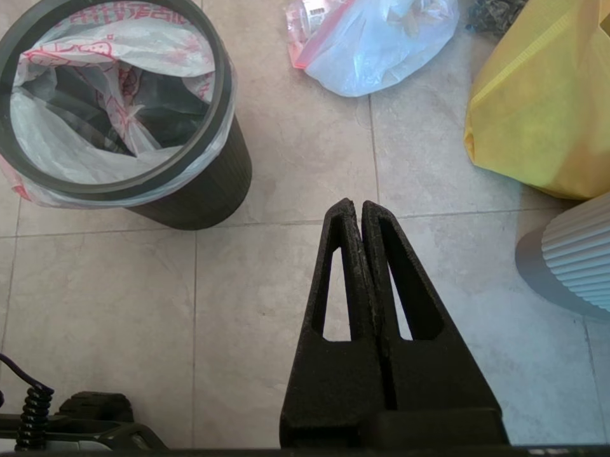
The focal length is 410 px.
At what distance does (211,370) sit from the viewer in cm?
63.0

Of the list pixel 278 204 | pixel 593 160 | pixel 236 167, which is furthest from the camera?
pixel 278 204

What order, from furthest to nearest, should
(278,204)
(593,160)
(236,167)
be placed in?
(278,204)
(236,167)
(593,160)

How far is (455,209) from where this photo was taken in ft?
2.152

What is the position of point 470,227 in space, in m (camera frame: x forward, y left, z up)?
(0.648, -0.269, 0.001)

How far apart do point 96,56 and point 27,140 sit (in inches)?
4.62

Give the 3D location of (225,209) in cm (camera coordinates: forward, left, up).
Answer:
(65.1, 12.4, 2.9)

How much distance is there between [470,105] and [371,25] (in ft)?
0.695

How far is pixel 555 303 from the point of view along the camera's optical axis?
1.982ft

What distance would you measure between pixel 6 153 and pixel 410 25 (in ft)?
1.758

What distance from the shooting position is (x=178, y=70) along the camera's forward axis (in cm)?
47.4

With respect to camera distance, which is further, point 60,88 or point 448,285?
point 448,285

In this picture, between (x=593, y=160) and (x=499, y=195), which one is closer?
(x=593, y=160)

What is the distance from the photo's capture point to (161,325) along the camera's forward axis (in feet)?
2.142

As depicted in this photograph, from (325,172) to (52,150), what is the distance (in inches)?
15.21

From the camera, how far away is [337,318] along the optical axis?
634 millimetres

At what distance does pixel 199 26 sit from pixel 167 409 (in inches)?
20.90

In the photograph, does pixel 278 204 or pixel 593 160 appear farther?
pixel 278 204

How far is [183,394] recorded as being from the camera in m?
0.625

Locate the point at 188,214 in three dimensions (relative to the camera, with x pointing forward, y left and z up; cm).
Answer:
(59.0, 16.4, 1.9)

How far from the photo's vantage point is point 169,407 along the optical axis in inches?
24.48

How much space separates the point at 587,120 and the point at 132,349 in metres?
0.699

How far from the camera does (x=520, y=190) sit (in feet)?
2.140
